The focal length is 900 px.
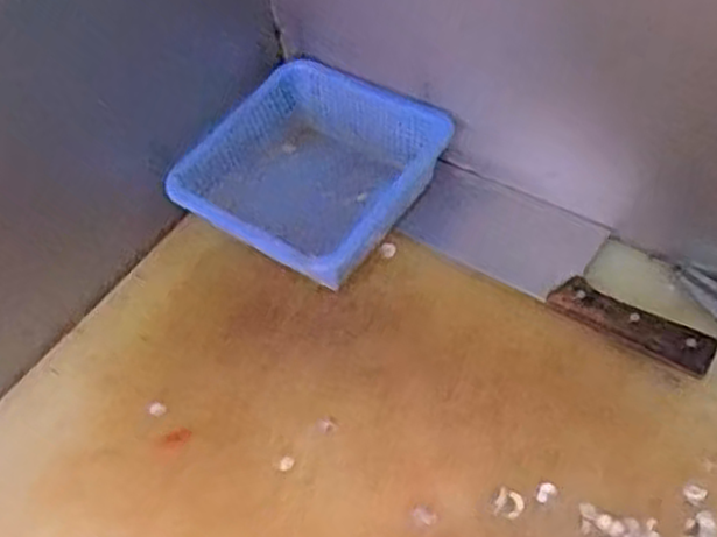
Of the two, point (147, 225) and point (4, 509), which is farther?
point (147, 225)

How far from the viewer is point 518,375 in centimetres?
64.1

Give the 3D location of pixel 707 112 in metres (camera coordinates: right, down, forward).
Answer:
(0.244, -0.109, 0.629)

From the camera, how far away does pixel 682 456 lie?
1.944 feet

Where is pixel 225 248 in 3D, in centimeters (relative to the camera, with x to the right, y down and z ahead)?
(-10.8, -1.6, 73.1)

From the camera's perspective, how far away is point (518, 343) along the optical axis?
651 millimetres

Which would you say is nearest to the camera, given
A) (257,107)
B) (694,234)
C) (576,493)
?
(576,493)

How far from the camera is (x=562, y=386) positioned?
2.069ft

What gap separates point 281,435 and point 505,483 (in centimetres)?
15.8

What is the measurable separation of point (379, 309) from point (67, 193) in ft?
0.813

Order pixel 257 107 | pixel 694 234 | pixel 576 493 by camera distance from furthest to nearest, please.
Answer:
pixel 257 107 > pixel 694 234 > pixel 576 493

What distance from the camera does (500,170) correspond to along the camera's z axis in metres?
0.700

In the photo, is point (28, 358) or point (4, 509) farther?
point (28, 358)

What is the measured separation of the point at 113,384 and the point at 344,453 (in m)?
0.185

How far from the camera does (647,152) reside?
2.128 ft

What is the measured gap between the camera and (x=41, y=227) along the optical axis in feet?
2.150

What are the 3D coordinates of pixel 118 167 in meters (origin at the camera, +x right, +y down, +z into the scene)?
(-0.183, -0.077, 0.684)

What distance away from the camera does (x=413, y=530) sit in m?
0.586

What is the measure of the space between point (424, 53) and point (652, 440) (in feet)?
1.054

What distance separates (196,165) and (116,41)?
126mm

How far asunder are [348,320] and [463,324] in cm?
8.8

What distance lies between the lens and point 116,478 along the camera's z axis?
62.8 cm

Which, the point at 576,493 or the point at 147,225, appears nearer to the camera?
the point at 576,493
